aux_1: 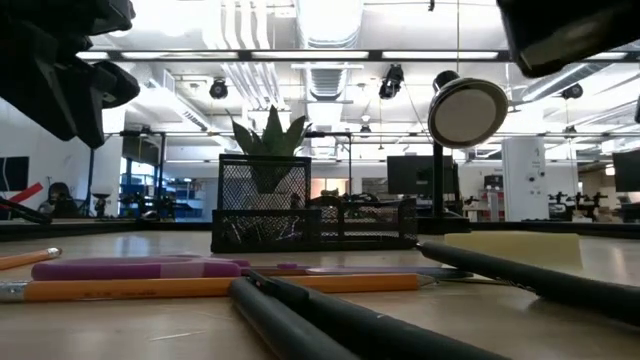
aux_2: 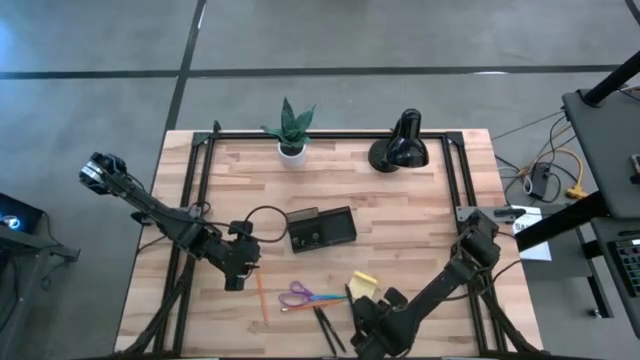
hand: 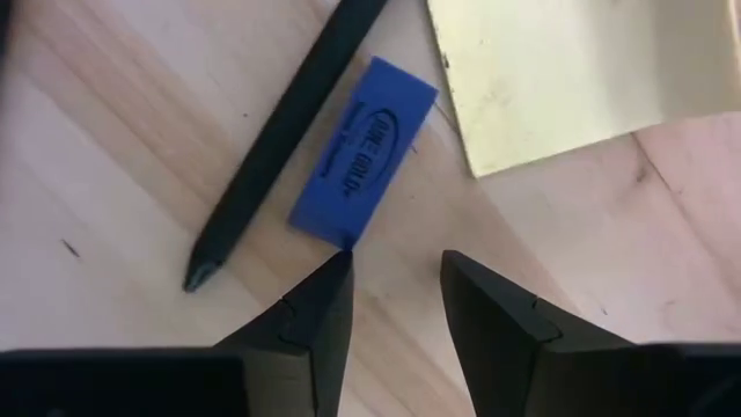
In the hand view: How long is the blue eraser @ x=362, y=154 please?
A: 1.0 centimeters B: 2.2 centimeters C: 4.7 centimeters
C
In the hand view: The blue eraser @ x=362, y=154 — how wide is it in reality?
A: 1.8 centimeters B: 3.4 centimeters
A
